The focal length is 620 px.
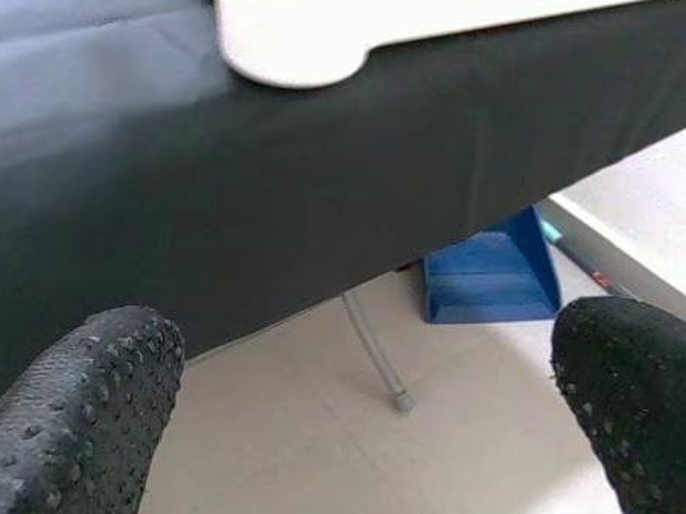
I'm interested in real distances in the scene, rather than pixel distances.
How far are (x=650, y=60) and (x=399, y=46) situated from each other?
0.596 ft

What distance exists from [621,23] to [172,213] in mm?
258

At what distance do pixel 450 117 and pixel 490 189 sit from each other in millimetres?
68

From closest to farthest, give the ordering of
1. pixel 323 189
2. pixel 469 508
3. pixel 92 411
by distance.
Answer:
pixel 92 411 < pixel 323 189 < pixel 469 508

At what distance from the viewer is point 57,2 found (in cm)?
28.5

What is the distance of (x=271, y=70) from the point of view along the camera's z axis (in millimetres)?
245

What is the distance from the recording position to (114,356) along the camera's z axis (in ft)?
0.25

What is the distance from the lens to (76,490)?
0.06 metres

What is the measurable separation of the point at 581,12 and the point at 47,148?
262 millimetres

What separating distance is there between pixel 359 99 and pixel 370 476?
28.53 inches

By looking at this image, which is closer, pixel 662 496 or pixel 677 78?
pixel 662 496

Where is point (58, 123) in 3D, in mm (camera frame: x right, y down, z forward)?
(-102, -48, 222)

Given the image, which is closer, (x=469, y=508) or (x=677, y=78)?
(x=677, y=78)

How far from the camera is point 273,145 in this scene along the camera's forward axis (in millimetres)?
253

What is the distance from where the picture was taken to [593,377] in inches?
3.55

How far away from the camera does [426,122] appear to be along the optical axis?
294 mm

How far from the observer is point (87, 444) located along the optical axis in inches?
2.59

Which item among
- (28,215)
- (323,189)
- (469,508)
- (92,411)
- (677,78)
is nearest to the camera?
(92,411)

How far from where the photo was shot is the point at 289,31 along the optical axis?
242 mm

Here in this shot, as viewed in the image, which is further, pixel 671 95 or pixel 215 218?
pixel 671 95

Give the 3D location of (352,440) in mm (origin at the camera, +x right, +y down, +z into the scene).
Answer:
(13, 272, 918)

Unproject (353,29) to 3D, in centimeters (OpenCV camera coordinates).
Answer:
(0.4, -9.1, 25.0)
